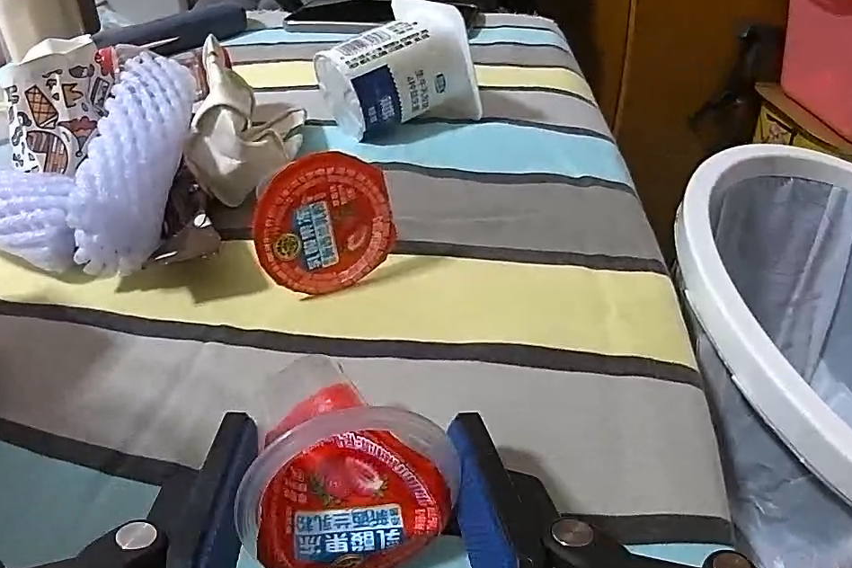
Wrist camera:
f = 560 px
The width across the red lid at (325, 230) works out to 0.044 m.
The range from the camera to the white-rimmed trash bin at (815, 323) is 0.258 m.
The straight-line distance between the red lid at (325, 230) and the white-rimmed trash bin at (815, 323) is 0.322 m.
